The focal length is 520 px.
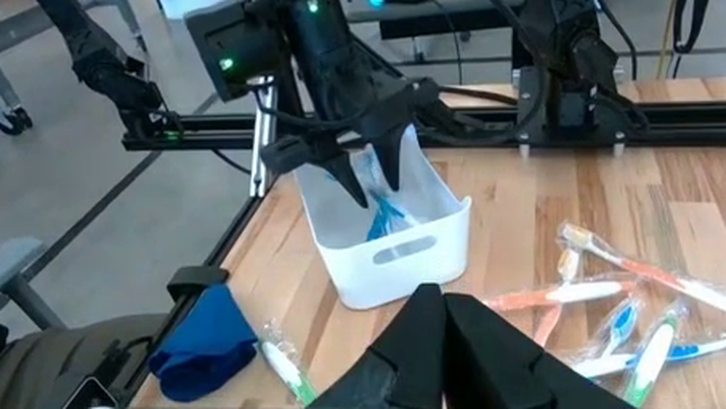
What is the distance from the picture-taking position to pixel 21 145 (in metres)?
2.983

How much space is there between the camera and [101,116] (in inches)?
123.31

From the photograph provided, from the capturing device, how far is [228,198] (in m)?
2.221

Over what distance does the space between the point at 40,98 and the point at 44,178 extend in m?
1.188

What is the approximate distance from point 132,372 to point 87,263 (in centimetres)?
178.9

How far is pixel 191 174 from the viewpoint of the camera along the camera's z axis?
8.006 ft

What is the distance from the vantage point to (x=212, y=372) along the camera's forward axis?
42.5cm

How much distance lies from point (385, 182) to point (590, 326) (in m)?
0.245

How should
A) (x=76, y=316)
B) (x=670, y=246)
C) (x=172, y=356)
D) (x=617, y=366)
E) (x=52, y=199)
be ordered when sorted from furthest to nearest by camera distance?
(x=52, y=199) > (x=76, y=316) > (x=670, y=246) > (x=172, y=356) > (x=617, y=366)

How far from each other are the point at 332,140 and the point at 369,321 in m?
0.166

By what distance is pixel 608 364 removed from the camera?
36.8 cm

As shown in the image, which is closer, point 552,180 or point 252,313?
point 252,313

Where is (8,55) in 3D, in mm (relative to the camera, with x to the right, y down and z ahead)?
(-2884, -1214, 4419)

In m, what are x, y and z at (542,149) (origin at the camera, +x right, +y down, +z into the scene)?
(0.220, -0.067, 0.627)

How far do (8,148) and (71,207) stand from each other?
0.968m

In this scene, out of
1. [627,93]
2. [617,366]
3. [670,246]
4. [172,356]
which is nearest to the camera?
[617,366]

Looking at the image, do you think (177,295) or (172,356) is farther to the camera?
(177,295)

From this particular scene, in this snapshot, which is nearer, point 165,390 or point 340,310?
point 165,390

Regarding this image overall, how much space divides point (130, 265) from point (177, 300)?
1583 millimetres

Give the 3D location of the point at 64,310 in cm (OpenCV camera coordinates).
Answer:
(-102.0, 36.4, 182.9)

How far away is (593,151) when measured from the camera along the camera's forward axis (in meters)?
0.606

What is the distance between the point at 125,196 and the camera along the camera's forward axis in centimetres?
237.7

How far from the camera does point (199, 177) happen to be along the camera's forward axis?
2402 mm
